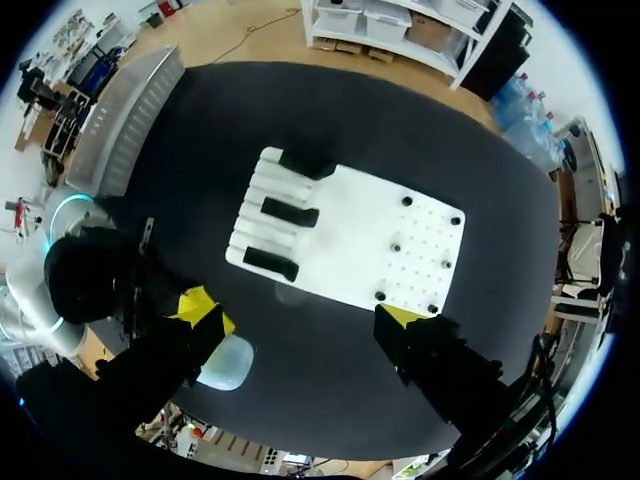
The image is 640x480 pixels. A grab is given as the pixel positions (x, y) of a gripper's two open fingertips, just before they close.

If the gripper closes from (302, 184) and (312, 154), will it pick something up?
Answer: Yes

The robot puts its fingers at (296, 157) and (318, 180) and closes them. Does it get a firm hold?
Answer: No

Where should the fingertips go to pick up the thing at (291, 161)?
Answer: [[300, 185], [315, 153]]

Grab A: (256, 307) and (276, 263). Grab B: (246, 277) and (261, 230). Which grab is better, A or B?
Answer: B

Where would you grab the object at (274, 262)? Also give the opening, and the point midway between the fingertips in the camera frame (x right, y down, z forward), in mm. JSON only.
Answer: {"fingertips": [[268, 279], [280, 245]], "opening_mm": 42, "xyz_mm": [-38, 34, 243]}

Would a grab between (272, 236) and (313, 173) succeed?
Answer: No

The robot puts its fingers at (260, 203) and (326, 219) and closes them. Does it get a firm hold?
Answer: Yes

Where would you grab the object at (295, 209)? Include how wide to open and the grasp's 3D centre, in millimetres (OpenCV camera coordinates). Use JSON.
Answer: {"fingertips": [[286, 232], [296, 198]], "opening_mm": 42, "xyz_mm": [-18, -21, 245]}

